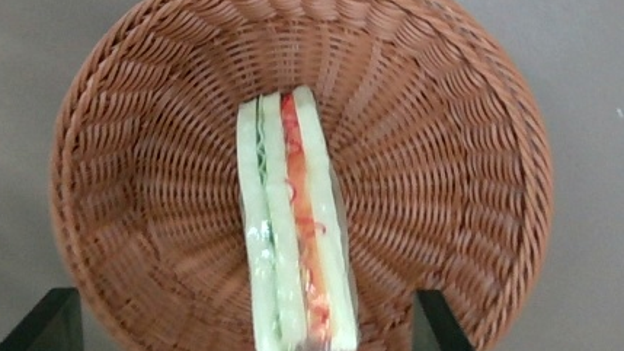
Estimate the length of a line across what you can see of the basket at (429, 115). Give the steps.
Actual size: about 28.6 cm
Opposite edges: (102, 324), (497, 46)
Apparent size = sqrt((497 - 102)^2 + (324 - 46)^2) = 483 px
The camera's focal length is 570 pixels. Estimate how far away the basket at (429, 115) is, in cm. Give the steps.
Distance from the camera = focal length * actual size / apparent size = 570 * 28.6 / 483 = 33.8 cm
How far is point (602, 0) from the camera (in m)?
0.344
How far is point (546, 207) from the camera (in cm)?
32.0
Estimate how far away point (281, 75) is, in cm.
35.2
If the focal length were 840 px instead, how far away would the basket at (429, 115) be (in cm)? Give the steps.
Distance from the camera = focal length * actual size / apparent size = 840 * 28.6 / 483 = 49.7 cm
